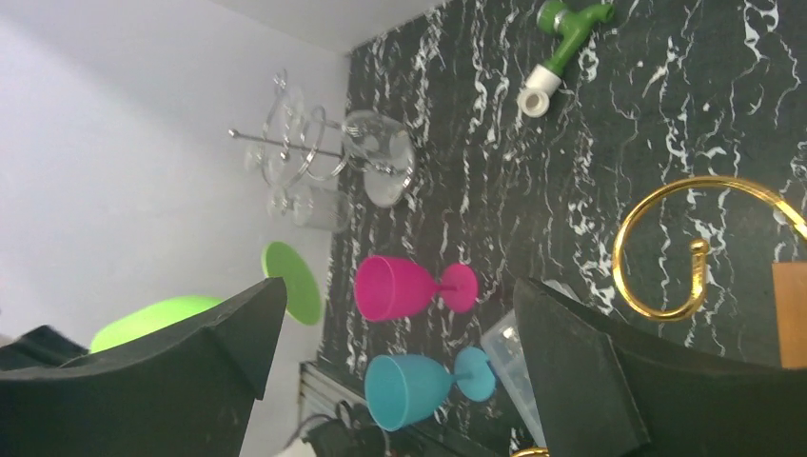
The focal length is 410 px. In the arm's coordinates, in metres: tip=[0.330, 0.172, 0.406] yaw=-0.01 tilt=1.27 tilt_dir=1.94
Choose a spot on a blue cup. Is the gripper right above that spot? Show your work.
Blue cup: at (407, 381)
Spot straight below the gripper: (704, 303)
Gap right in the picture ~ -0.260 m
Gap up in the picture ~ -0.080 m
Picture right, in the arm's axes = (cos(yaw), sin(yaw)) = (cos(-0.01), sin(-0.01)) = (1.000, -0.010)
Picture up, in the arm's axes = (-sin(yaw), cos(yaw)) = (0.010, 1.000)
Move = gap right * picture right + gap up * picture up = -0.260 * (1.000, -0.010) + (-0.080) * (0.010, 1.000) = (-0.261, -0.077) m
New position = tip + move = (0.330, 0.172) + (-0.261, -0.077) = (0.069, 0.095) m
Distance to move = sqrt((-0.261)**2 + (-0.077)**2) = 0.272 m
Lined up (within 0.02 m)? 0.272 >= 0.02, so no
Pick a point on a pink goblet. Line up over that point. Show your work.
Pink goblet: at (396, 288)
Spot straight below the gripper: (704, 303)
Gap right in the picture ~ -0.276 m
Gap up in the picture ~ 0.028 m
Picture right, in the arm's axes = (cos(yaw), sin(yaw)) = (cos(-0.01), sin(-0.01)) = (1.000, -0.010)
Picture up, in the arm's axes = (-sin(yaw), cos(yaw)) = (0.010, 1.000)
Move = gap right * picture right + gap up * picture up = -0.276 * (1.000, -0.010) + 0.028 * (0.010, 1.000) = (-0.276, 0.031) m
New position = tip + move = (0.330, 0.172) + (-0.276, 0.031) = (0.054, 0.203) m
Distance to move = sqrt((-0.276)**2 + 0.031**2) = 0.278 m
Lined up to begin with (within 0.02 m)? 0.278 >= 0.02, so no
